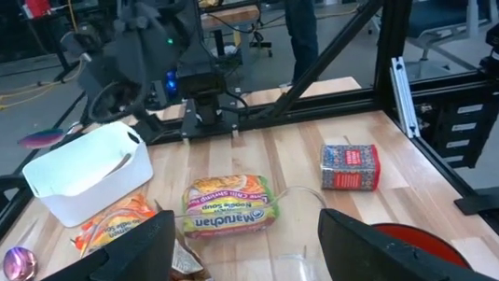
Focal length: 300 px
<question>Tell me the sideways distance I'd have to cover to line up with the ramen packet at x=228, y=206. Report lengths in cm.</question>
<answer>left 0.4</answer>
<question>For the fingers to point straight at the red bowl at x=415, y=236, how much horizontal and vertical travel is needed in cm?</question>
<answer>right 18.9; down 11.5</answer>
<question>What's the remaining forward stroke to the red bowl in cm? Leave out the unit.</question>
<answer>17.4</answer>
<question>If the end effector travels 20 centimetres straight along where it's pointed, does it stop short of the ramen packet at x=228, y=206?</question>
<answer>yes</answer>
